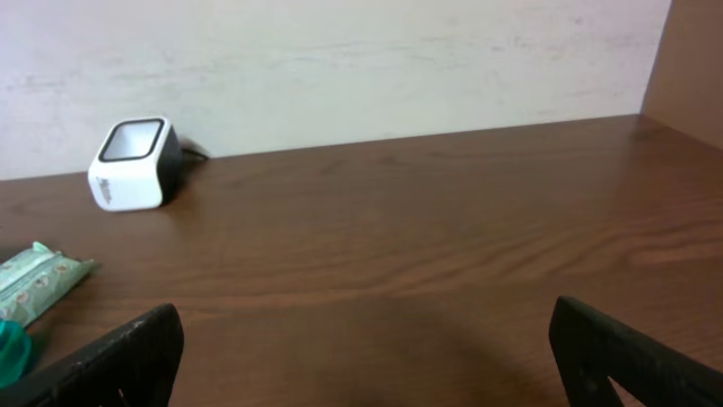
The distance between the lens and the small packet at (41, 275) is 33.6 cm.
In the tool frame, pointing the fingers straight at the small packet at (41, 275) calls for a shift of 29.5 cm left and 13.0 cm down.
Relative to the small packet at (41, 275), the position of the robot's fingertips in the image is lower.
